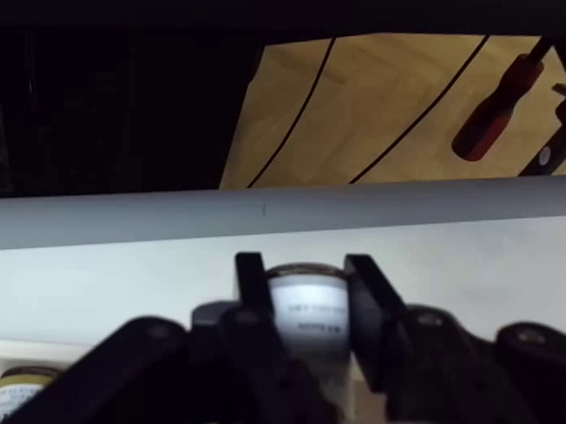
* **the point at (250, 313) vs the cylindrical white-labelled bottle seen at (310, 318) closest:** The point at (250, 313)
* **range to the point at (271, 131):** 137.3cm
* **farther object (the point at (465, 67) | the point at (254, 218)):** The point at (465, 67)
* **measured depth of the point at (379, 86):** 157.8cm
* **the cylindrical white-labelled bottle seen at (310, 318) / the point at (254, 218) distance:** 12.4cm
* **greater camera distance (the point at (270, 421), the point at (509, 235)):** The point at (509, 235)
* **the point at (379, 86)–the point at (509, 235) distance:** 131.8cm
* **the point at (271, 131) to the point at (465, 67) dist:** 61.3cm
